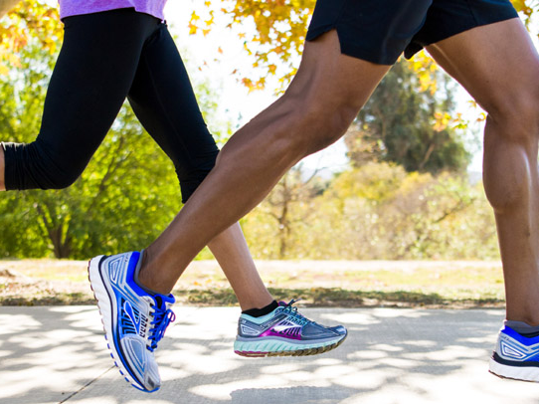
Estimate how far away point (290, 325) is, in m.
2.180
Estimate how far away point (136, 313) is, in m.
1.874
